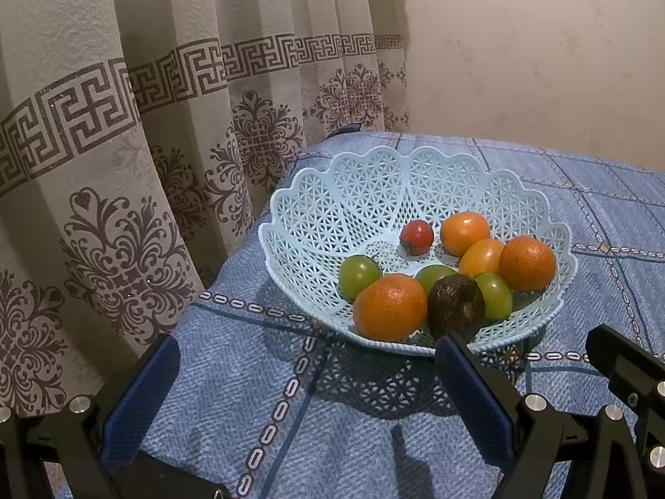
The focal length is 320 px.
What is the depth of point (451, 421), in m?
0.137
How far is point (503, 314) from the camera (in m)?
0.160
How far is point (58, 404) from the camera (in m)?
0.192
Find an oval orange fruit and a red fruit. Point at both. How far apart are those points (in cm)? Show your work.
Oval orange fruit: pixel (462, 229), depth ~ 21.5 cm
Red fruit: pixel (416, 236), depth ~ 23.2 cm
Gap in the image plane ~ 3.2 cm
Depth gap = 23.2 - 21.5 = 1.7 cm
Straight-line distance = sqrt(gap in the image plane**2 + depth gap**2) = sqrt(3.2**2 + 1.7**2) = 3.6 cm
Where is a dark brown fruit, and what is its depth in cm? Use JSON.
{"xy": [453, 301], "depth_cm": 14.8}
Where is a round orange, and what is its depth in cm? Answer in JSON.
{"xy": [390, 309], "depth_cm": 14.6}
